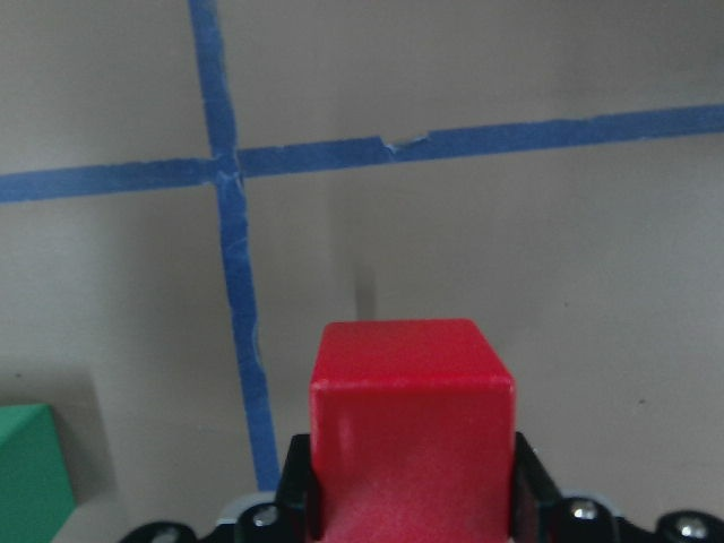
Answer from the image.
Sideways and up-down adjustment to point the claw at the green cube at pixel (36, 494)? left: 131 millimetres, down: 26 millimetres
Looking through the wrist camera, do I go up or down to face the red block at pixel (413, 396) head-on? up
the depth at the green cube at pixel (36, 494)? approximately 189 millimetres
